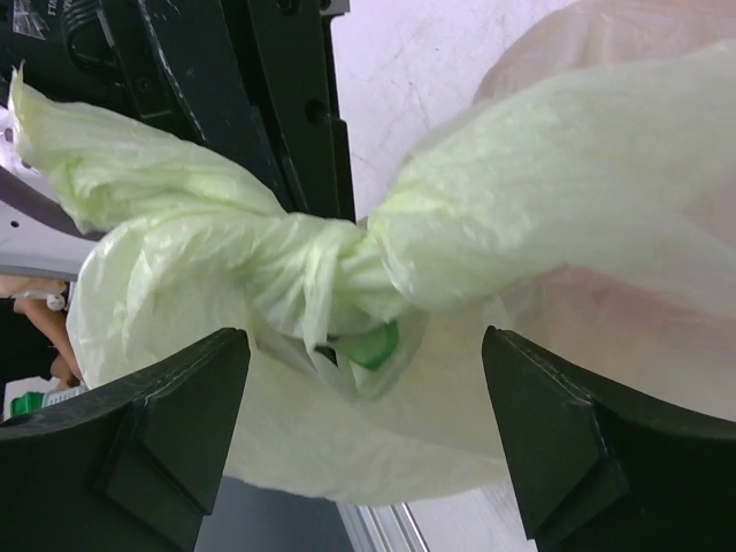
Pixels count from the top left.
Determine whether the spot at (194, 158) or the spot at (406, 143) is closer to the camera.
The closer one is the spot at (194, 158).
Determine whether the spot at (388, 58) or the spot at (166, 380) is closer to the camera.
The closer one is the spot at (166, 380).
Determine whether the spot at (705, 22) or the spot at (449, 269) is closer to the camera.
The closer one is the spot at (449, 269).
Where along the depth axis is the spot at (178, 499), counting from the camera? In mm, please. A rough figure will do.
I'd estimate 97 millimetres.
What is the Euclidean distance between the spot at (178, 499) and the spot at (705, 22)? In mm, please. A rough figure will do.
361 millimetres or so.
